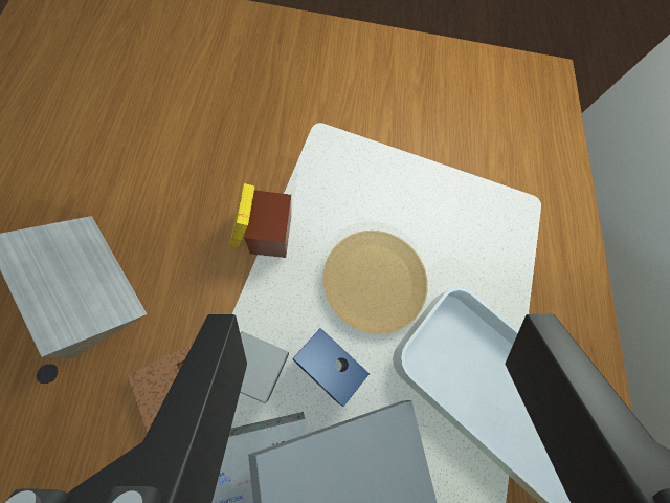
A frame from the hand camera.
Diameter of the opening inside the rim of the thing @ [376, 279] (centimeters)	13.1
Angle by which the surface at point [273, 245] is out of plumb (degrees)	1
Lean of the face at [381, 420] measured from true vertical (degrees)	59
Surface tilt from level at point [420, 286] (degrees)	33
